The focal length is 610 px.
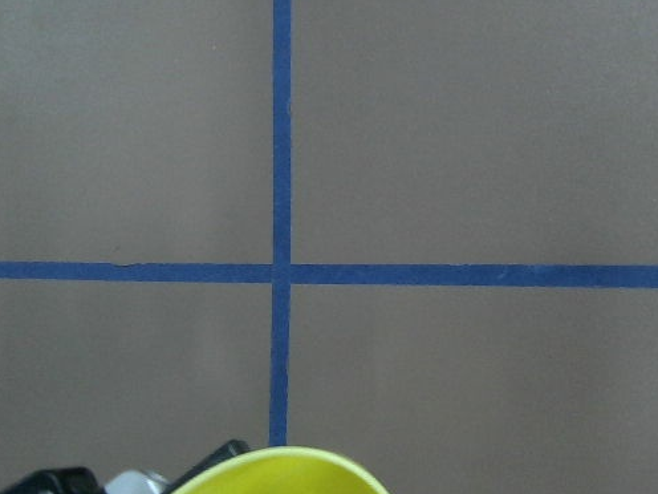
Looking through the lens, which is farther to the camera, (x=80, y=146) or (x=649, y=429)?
(x=80, y=146)

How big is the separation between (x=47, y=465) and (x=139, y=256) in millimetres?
133

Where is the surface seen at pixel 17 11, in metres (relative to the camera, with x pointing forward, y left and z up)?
(0.381, 0.187, 0.141)

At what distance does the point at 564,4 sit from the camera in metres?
0.276

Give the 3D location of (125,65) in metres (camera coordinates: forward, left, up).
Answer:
(0.352, 0.114, 0.101)

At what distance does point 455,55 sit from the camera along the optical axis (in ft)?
0.955

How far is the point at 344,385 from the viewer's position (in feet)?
0.979

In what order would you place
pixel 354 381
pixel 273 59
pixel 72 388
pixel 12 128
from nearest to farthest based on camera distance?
pixel 354 381 < pixel 273 59 < pixel 72 388 < pixel 12 128

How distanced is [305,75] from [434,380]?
0.542 ft

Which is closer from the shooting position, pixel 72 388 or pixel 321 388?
pixel 321 388

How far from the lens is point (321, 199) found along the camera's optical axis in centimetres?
30.9

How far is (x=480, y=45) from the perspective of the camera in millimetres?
287

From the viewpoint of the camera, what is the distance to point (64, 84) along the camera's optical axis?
1.201ft

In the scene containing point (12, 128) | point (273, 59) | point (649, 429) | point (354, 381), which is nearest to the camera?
point (649, 429)

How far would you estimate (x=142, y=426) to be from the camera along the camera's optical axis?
0.334 meters

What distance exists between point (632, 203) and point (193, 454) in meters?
0.249

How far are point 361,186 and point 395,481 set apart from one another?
14.3 cm

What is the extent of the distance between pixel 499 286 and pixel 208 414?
0.538 ft

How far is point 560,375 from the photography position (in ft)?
0.872

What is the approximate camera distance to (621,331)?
0.849 feet

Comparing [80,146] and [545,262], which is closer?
[545,262]

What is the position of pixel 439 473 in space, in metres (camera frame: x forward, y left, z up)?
(0.280, -0.052, -0.106)

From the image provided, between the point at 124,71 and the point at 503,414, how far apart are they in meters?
0.273
